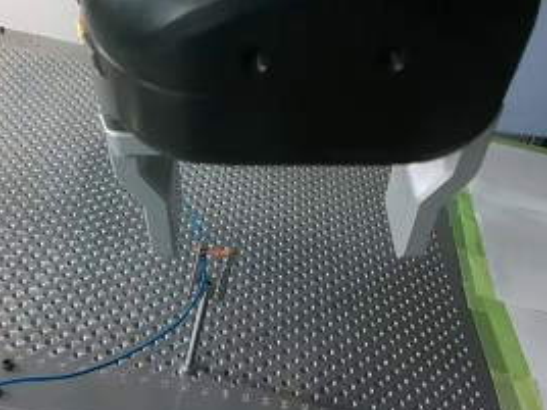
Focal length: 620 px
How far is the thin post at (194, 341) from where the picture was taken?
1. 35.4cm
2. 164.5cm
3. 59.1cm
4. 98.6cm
3.
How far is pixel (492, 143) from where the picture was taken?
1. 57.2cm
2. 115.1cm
2.
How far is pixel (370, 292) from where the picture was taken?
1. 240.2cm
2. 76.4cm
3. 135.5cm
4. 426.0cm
2.
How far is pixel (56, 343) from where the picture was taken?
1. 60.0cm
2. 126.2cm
1.
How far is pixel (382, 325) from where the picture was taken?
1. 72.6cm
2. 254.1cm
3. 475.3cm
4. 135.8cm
1.
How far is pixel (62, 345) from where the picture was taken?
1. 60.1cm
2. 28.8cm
1.
